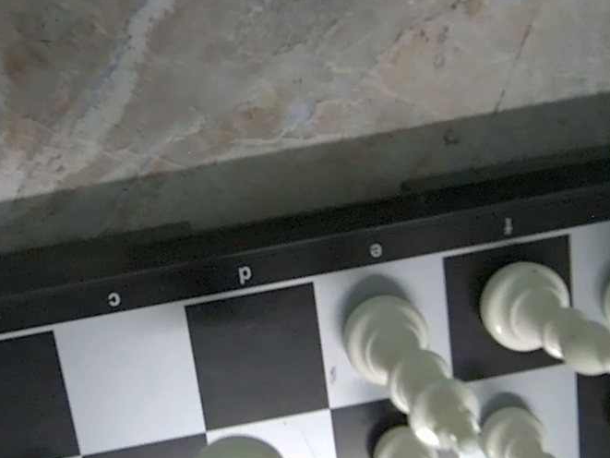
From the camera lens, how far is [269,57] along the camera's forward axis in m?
0.155

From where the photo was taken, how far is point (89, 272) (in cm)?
14.1

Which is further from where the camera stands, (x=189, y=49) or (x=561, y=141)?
(x=561, y=141)

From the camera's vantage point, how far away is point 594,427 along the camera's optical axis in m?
0.174

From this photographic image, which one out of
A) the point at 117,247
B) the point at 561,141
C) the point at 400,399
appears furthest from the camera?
the point at 561,141

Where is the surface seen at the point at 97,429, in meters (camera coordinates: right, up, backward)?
(-0.052, -0.046, -0.148)

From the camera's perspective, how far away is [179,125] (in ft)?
0.504

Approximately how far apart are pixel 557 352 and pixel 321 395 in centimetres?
5.4

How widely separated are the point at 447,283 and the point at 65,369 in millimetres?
94

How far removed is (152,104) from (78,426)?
0.076m

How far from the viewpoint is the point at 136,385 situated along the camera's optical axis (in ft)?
0.485

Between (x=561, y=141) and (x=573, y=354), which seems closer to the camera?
(x=573, y=354)

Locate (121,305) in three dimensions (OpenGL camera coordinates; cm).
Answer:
(-4.4, -1.7, -14.3)

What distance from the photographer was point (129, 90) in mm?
150

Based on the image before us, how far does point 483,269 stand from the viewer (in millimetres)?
159

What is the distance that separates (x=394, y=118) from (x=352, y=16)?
0.026 m

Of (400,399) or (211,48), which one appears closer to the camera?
(400,399)

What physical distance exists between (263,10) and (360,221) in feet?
0.176

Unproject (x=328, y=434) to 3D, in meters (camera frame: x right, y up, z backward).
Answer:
(0.005, -0.048, -0.160)

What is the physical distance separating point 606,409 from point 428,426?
0.257 ft

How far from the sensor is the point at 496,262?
0.159 m

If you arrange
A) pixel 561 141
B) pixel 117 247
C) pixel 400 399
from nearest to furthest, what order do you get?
pixel 400 399 < pixel 117 247 < pixel 561 141

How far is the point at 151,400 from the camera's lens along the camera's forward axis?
149 millimetres
